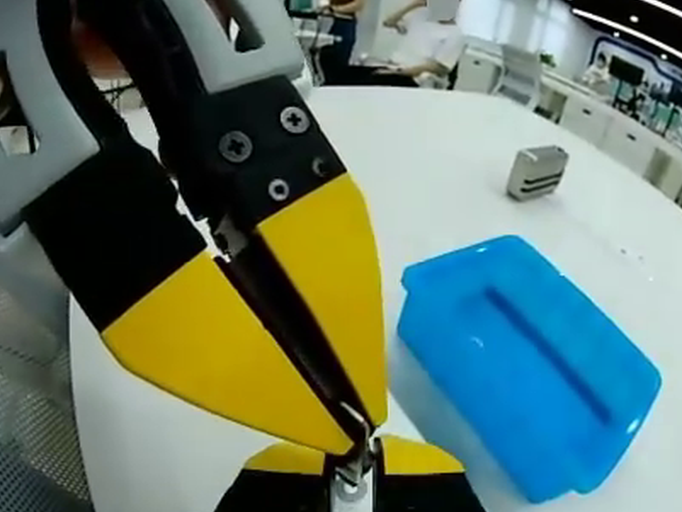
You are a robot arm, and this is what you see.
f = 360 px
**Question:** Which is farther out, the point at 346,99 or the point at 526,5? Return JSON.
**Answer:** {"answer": "point at 526,5"}

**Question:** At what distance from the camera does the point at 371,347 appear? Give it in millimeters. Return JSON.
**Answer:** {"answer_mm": 65}

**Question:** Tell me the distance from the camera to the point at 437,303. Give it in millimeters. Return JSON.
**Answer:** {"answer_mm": 196}

